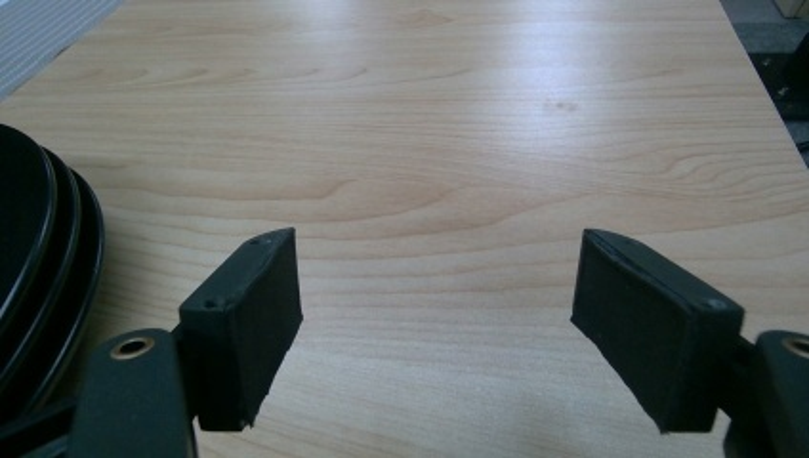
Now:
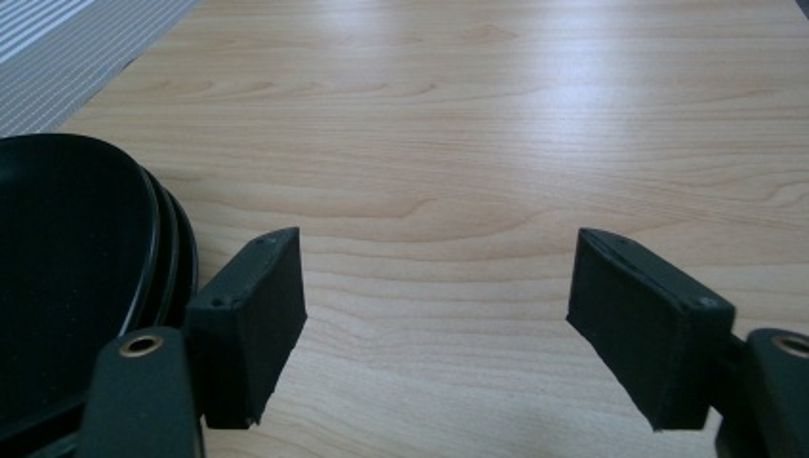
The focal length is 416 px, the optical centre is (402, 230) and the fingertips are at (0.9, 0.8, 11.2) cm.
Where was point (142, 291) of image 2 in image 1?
[28, 272]
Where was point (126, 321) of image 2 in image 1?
[9, 302]
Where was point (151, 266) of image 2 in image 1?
[42, 248]
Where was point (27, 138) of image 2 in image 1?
out of view
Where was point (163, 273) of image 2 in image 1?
[57, 255]
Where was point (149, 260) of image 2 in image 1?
[40, 242]
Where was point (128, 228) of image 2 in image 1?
[25, 212]
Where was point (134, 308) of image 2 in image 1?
[17, 288]
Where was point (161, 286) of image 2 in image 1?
[54, 268]
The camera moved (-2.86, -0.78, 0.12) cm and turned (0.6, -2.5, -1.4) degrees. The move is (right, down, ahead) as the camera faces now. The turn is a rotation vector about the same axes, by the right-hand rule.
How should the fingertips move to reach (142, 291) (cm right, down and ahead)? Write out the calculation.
Same point in image 1: (28, 272)
Lens distortion: small
With the camera's turn undone = (28, 272) rotated by (-0.6, 2.5, 1.4) degrees = (58, 266)
Disparity in x = 58 − 142 = -84 px
Pixels from centre = 58 − 402 = -344 px
Depth = (focal length × move right − pixels from centre × move ahead) ÷ disparity = (416 × (-2.86) − (-344) × 0.12) ÷ (-84) = (-1189.76 − (-41.28)) ÷ (-84) = -1148.48 ÷ (-84) = 13.7 cm
Right of the camera = (x − centre x) × depth ÷ focal length = (142 − 402) × 13.7 ÷ 416 = -8.6 cm
Down from the camera = (y − centre y) × depth ÷ focal length = (291 − 230) × 13.7 ÷ 416 = 2.0 cm
Offset = (right, down, depth) − fingertips = (-8.6, 2.0, 13.7) − (0.9, 0.8, 11.2) = (-9.5, 1.2, 2.5) cm
Between the fingers? no
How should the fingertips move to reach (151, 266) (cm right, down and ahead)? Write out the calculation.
Same point in image 1: (42, 248)
Lens distortion: small
With the camera's turn undone = (42, 248) rotated by (-0.6, 2.5, 1.4) degrees = (72, 243)
Disparity in x = 72 − 151 = -79 px
Pixels from centre = 72 − 402 = -330 px
Depth = (focal length × move right − pixels from centre × move ahead) ÷ disparity = (416 × (-2.86) − (-330) × 0.12) ÷ (-79) = (-1189.76 − (-39.6)) ÷ (-79) = -1150.16 ÷ (-79) = 14.6 cm
Right of the camera = (x − centre x) × depth ÷ focal length = (151 − 402) × 14.6 ÷ 416 = -8.8 cm
Down from the camera = (y − centre y) × depth ÷ focal length = (266 − 230) × 14.6 ÷ 416 = 1.3 cm
Offset = (right, down, depth) − fingertips = (-8.8, 1.3, 14.6) − (0.9, 0.8, 11.2) = (-9.7, 0.5, 3.4) cm
Between the fingers? no
